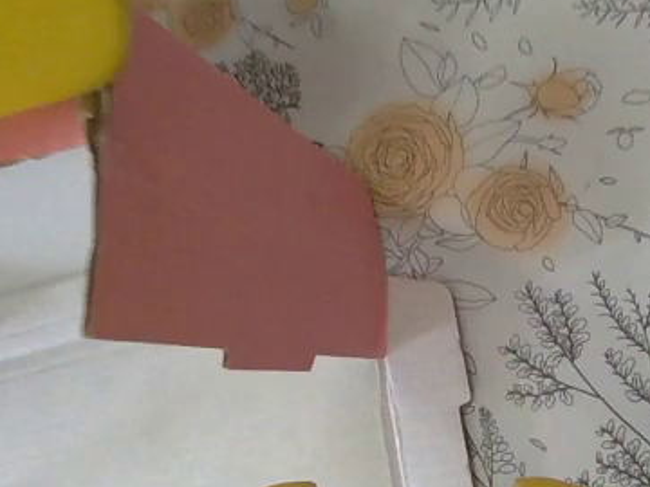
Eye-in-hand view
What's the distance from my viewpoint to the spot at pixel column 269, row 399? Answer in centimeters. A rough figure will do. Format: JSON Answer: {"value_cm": 22}
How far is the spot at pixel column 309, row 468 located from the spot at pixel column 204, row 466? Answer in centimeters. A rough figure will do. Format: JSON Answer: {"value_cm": 4}
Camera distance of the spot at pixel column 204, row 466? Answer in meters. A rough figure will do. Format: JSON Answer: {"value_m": 0.23}
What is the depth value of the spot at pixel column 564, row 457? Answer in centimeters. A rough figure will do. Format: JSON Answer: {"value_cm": 18}
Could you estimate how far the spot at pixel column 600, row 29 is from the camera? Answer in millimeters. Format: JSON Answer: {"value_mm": 211}
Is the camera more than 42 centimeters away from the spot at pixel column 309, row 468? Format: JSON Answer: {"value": false}
